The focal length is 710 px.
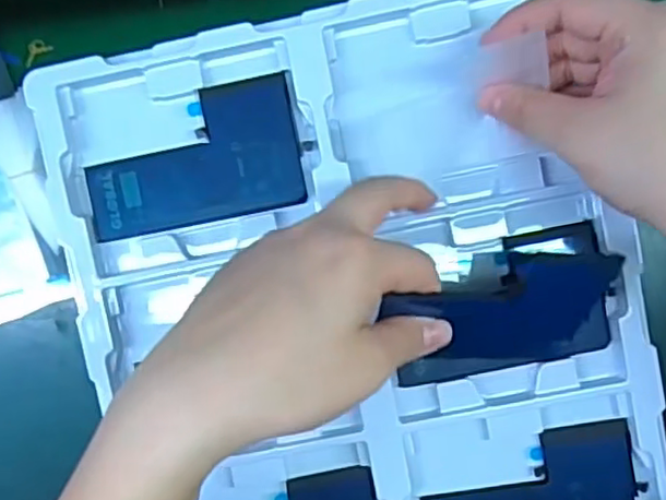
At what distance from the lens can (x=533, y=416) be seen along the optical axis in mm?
363

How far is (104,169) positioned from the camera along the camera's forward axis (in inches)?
14.14

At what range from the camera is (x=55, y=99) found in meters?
0.353

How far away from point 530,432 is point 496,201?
0.120 m

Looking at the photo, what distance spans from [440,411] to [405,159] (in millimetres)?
129

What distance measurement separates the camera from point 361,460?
0.360 metres

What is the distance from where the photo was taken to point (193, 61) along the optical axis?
357 millimetres

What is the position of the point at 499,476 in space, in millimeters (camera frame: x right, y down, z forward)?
(87, 118, 364)

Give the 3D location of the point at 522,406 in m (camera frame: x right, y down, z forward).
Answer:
(0.097, 0.081, 0.363)

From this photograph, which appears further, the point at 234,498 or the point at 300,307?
the point at 234,498

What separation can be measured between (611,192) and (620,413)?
124 millimetres

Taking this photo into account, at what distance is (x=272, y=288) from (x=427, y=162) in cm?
14.5

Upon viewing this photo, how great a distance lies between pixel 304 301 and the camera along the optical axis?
24.8cm

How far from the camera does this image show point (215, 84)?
36.0 centimetres

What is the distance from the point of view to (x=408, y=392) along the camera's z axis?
0.360m

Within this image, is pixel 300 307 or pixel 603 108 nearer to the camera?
pixel 300 307

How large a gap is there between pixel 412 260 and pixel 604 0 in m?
0.130

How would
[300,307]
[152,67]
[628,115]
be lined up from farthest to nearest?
1. [152,67]
2. [628,115]
3. [300,307]

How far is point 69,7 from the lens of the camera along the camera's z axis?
0.506 meters

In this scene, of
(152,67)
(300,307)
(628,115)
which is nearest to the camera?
(300,307)

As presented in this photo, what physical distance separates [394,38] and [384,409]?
0.609 feet

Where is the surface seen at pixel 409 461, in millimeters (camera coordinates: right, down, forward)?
(40, 110, 362)
